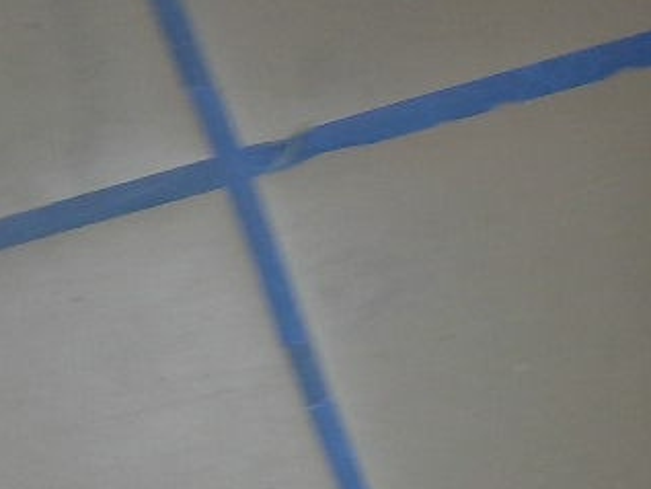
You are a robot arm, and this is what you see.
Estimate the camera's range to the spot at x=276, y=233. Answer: About 12.2 in from the camera.
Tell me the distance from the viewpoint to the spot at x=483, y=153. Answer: 11.4 in, roughly.
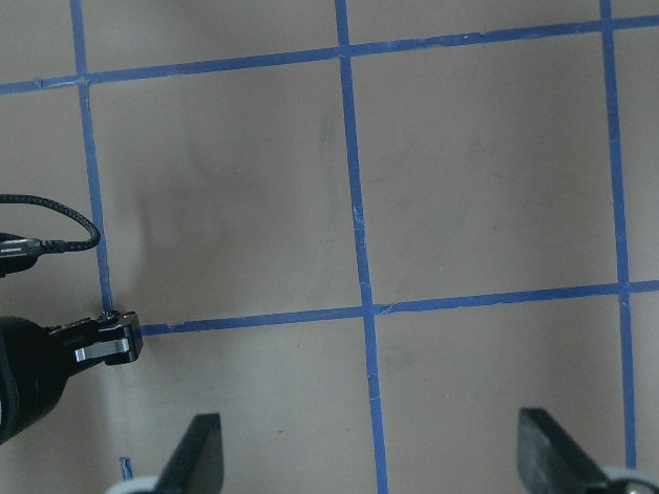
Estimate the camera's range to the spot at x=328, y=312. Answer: About 18.2 in from the camera.
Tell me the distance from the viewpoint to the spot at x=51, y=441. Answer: 18.8 in, roughly.
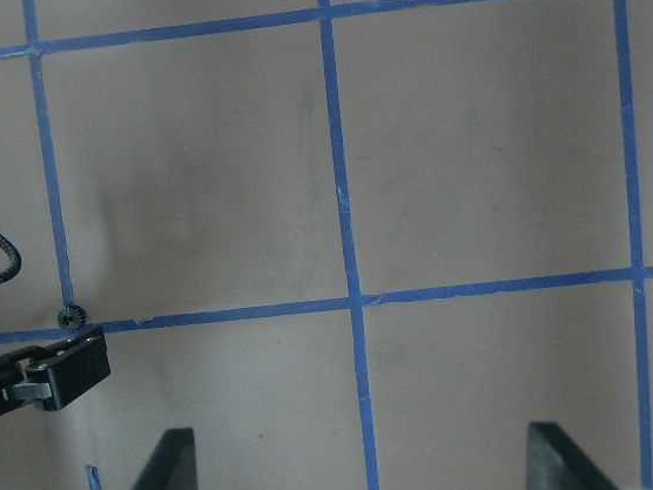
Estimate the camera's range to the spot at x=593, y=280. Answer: About 18.3 in from the camera.
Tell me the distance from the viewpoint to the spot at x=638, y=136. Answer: 17.8 in, roughly.
